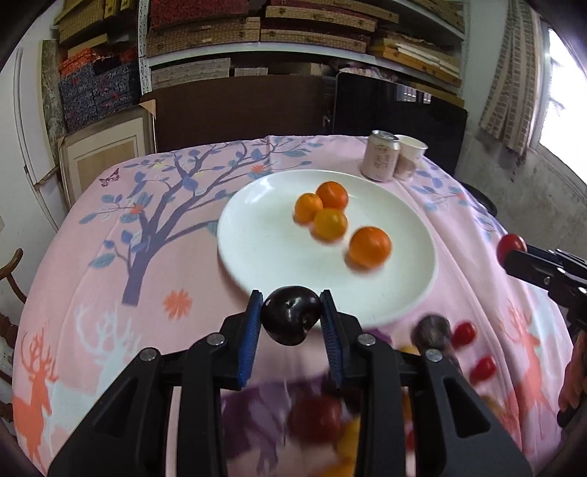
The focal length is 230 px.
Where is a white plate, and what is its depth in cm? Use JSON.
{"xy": [268, 252], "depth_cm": 24.9}
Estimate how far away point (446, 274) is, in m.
0.244
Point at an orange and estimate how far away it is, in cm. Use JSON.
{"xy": [369, 247], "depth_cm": 21.6}
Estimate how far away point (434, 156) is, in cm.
113.1
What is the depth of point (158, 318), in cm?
18.6
